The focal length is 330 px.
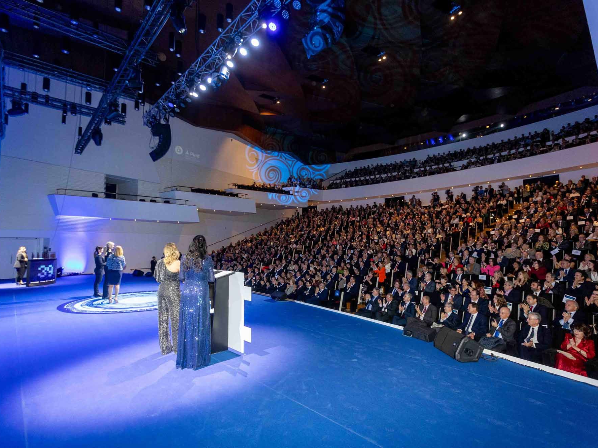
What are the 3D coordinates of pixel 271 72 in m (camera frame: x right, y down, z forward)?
(-1.19, -6.53, 14.28)

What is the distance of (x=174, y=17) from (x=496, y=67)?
1337cm

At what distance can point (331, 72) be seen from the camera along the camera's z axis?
47.2 feet

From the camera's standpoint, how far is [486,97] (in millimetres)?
16584

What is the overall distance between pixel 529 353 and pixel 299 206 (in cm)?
1825

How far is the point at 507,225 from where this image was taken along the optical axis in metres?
9.52

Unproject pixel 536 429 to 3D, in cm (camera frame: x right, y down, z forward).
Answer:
(190, 164, 261)

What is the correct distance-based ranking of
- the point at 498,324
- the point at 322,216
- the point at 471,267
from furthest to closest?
the point at 322,216 → the point at 471,267 → the point at 498,324

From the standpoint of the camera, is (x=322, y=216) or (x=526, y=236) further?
(x=322, y=216)

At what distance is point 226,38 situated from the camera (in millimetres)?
8319

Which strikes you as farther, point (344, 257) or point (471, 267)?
point (344, 257)

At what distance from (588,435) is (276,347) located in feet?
10.8

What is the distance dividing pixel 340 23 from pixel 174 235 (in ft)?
45.6

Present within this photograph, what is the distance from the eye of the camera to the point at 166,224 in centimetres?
1767

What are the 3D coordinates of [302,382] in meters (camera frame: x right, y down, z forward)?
(0.03, 1.65, 3.45)

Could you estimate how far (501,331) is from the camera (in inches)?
186

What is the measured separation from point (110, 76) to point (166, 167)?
4.88 m

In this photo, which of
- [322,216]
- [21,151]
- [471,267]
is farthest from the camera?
[322,216]

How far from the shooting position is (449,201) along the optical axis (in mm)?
15086

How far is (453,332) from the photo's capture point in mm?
4440

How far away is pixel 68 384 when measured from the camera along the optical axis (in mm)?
3384

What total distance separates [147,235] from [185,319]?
15012mm
